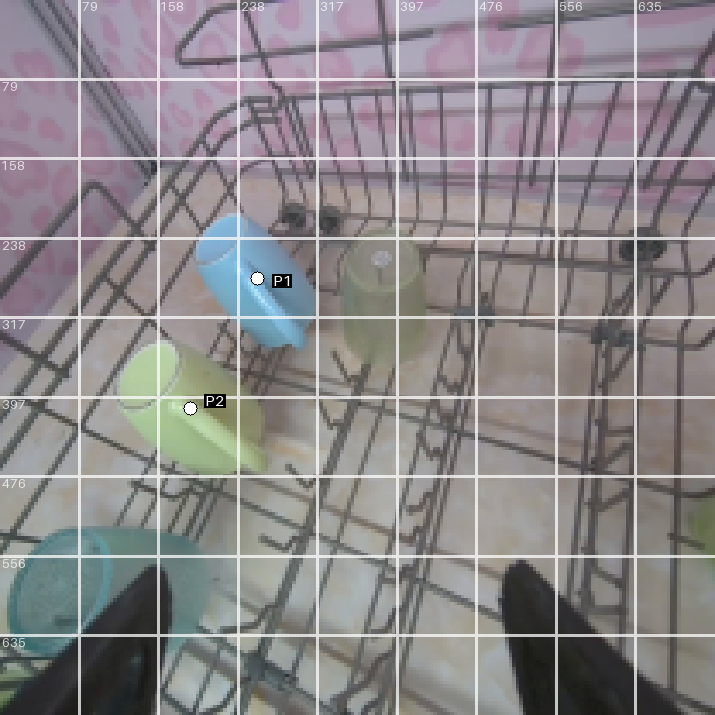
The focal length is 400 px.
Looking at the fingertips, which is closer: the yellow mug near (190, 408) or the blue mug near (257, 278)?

The yellow mug

